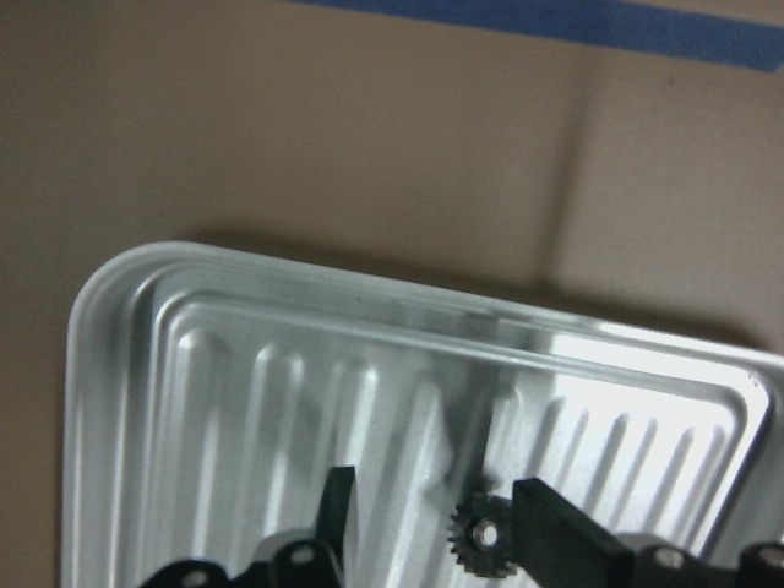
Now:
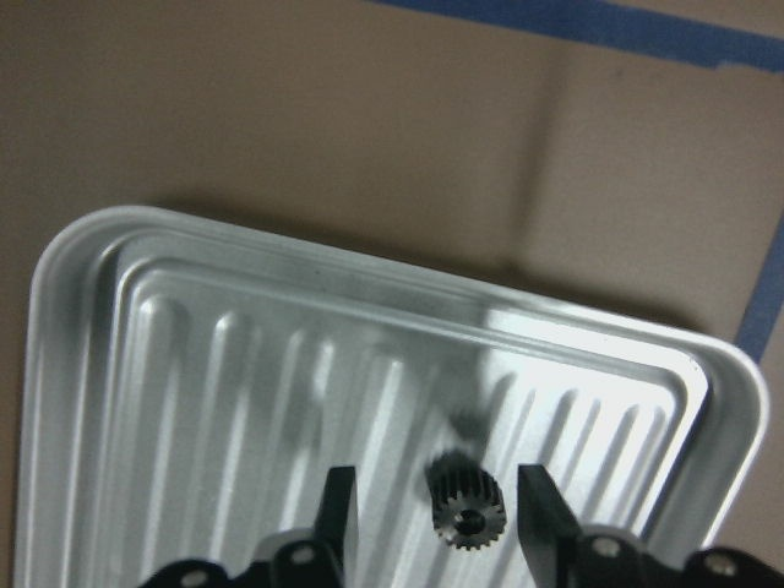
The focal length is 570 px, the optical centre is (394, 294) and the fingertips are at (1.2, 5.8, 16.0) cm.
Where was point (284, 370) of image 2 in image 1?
[327, 401]
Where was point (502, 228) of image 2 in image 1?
[539, 246]
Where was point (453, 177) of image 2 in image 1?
[487, 195]
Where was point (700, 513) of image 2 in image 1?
[763, 534]
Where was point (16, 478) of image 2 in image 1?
[59, 519]
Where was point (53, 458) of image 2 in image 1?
[95, 498]
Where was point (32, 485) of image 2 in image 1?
[75, 526]
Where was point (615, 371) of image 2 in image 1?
[671, 391]
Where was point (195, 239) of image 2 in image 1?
[231, 271]
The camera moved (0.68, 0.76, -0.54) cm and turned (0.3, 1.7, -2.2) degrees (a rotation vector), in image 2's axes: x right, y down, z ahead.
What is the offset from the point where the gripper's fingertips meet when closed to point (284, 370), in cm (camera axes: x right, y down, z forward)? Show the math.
In image 1: (327, 401)
Lens distortion: small
With the camera's turn undone = (327, 401) rotated by (-0.3, -1.7, 2.2) degrees = (306, 402)
Parallax in y = 402 - 370 = 32 px
Pixels from centre = 402 - 294 = 108 px
Depth = (focal length * move down - pixels from centre * move ahead) / parallax = (570 * 0.76 - 108 * (-0.54)) / 32 = (433.2 - (-58.32)) / 32 = 491.52 / 32 = 15.4 cm
Right of the camera = (x - centre x) * depth / focal length = (284 - 394) * 15.4 / 570 = -3.0 cm
Down from the camera = (y - centre y) * depth / focal length = (370 - 294) * 15.4 / 570 = 2.1 cm
Offset = (right, down, depth) - fingertips = (-3.0, 2.1, 15.4) - (1.2, 5.8, 16.0) = (-4.2, -3.7, -0.6) cm
Is that point where the fingertips would close? no
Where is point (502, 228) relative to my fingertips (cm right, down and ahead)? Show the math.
In image 1: (539, 246)
Lens distortion: small
With the camera's turn undone = (539, 246) rotated by (-0.3, -1.7, 2.2) degrees = (523, 255)
Parallax in y = 255 - 228 = 27 px
Pixels from centre = 255 - 294 = -39 px
Depth = (focal length * move down - pixels from centre * move ahead) / parallax = (570 * 0.76 - (-39) * (-0.54)) / 27 = (433.2 - 21.06) / 27 = 412.14 / 27 = 15.3 cm
Right of the camera = (x - centre x) * depth / focal length = (502 - 394) * 15.3 / 570 = 2.9 cm
Down from the camera = (y - centre y) * depth / focal length = (228 - 294) * 15.3 / 570 = -1.8 cm
Offset = (right, down, depth) - fingertips = (2.9, -1.8, 15.3) - (1.2, 5.8, 16.0) = (1.7, -7.6, -0.7) cm
Is that point where the fingertips would close? no
